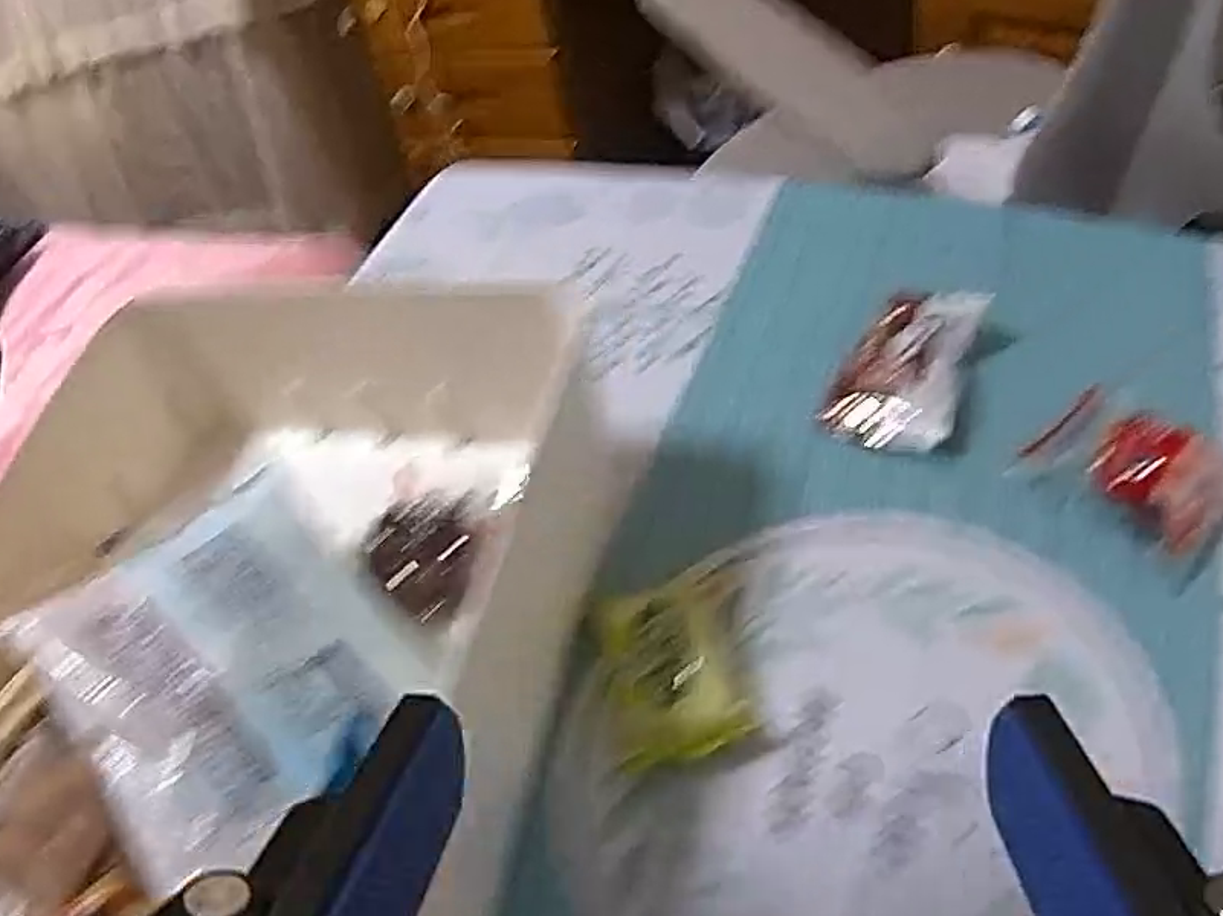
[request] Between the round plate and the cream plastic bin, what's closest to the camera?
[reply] the round plate
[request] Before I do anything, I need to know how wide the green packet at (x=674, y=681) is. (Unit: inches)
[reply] 1.8 inches
